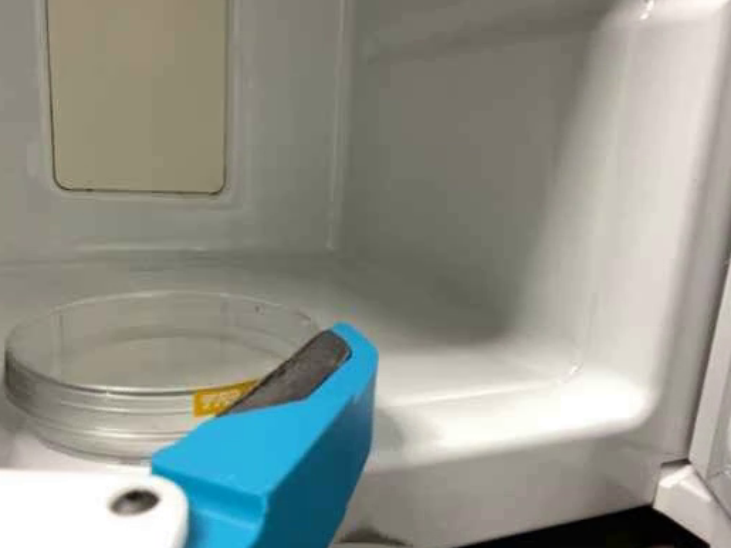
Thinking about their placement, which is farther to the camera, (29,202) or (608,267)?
(29,202)

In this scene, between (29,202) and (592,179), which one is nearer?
(592,179)

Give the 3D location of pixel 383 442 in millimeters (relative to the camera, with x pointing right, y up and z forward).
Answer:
(4, -41, 156)

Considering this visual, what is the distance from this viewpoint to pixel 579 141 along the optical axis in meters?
0.196

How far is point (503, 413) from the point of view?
0.565 ft

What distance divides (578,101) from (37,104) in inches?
10.04

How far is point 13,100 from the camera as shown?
12.05 inches

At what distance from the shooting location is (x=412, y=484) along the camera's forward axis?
15.4cm

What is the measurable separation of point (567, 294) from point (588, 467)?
2.09 inches

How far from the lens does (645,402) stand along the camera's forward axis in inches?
6.92

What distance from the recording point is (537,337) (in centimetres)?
21.2

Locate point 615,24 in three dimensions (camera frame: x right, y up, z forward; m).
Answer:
(0.069, 0.069, 0.183)

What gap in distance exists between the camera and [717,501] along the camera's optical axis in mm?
167

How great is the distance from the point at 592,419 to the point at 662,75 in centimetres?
9.0

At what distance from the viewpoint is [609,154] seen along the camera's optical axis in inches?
7.27

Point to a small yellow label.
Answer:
(220, 399)

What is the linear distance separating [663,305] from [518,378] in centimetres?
4.4
